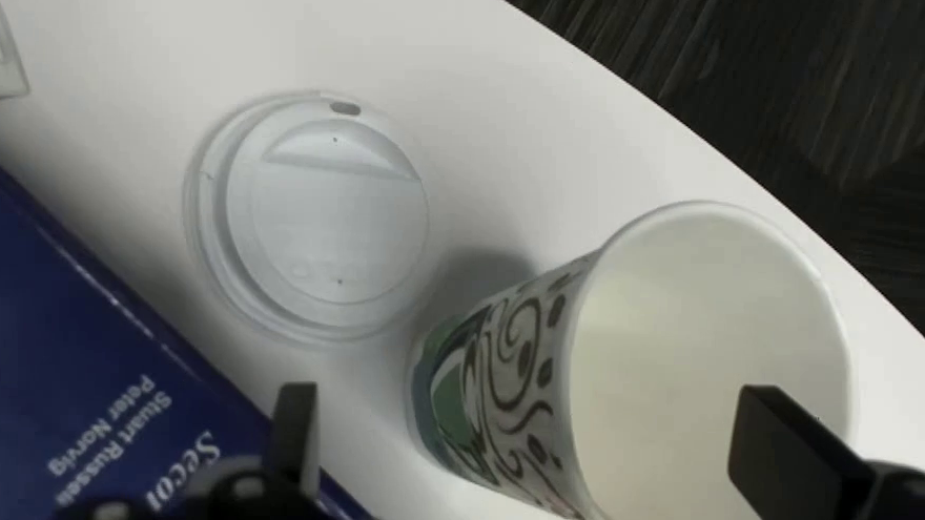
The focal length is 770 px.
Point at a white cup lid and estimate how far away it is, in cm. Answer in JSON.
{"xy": [308, 189], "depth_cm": 24.7}
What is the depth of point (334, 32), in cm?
26.9
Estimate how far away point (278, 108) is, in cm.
25.1
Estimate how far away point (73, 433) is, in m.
0.178
